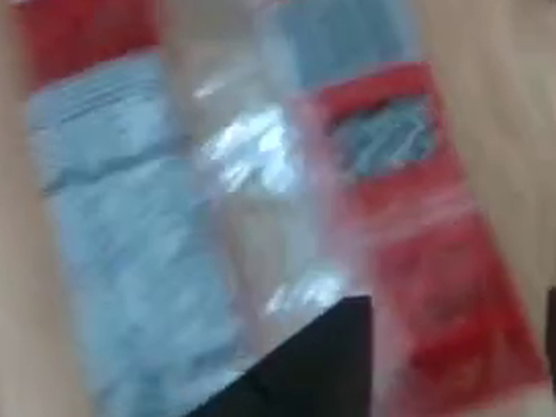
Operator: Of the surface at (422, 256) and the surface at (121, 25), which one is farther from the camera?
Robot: Looks like the surface at (121, 25).
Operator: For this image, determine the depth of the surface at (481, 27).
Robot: Estimated at 18.0 cm.
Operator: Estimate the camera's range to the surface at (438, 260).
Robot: It's 16.4 cm away.
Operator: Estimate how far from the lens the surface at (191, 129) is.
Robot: Depth: 18.1 cm.
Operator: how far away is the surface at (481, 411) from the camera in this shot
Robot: Its depth is about 15.7 cm.
